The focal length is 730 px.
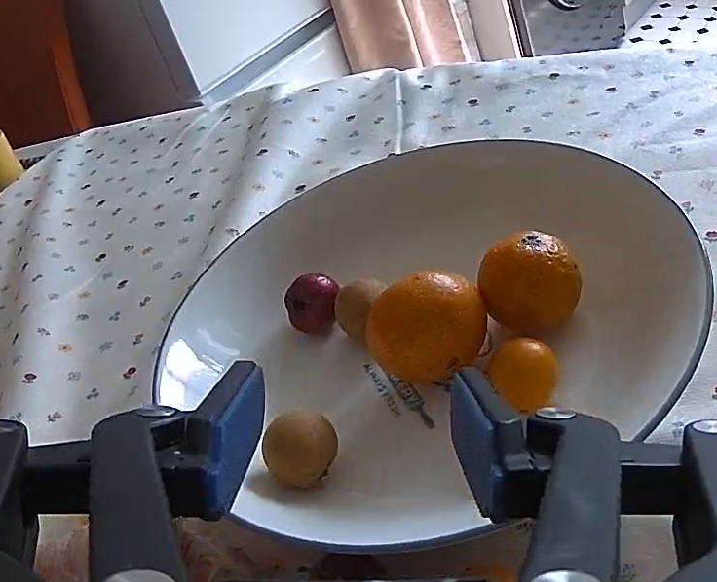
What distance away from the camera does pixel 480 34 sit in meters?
1.574

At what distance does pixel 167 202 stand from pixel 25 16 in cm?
83.9

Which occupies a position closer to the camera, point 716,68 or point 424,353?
point 424,353

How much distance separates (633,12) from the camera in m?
2.121

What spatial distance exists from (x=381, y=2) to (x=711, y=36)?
1300mm

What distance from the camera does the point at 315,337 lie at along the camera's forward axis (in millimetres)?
316

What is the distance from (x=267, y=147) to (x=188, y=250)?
0.308 ft

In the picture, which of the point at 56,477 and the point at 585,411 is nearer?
the point at 56,477

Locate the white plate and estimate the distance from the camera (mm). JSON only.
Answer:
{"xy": [675, 235], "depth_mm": 247}

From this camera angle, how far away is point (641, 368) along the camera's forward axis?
0.226m

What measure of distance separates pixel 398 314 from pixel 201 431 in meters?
0.154

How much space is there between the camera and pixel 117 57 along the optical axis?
3.709 feet

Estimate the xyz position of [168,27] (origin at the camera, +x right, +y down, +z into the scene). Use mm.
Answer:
(-290, -395, 1023)

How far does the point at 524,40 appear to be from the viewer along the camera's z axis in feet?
5.521

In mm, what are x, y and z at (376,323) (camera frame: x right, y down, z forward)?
(6, 12, 259)

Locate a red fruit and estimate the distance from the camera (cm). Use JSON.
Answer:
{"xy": [312, 303], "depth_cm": 30.5}

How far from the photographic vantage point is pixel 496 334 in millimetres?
272

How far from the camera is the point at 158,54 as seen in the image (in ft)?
3.505

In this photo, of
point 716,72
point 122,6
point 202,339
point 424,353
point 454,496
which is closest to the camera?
point 454,496
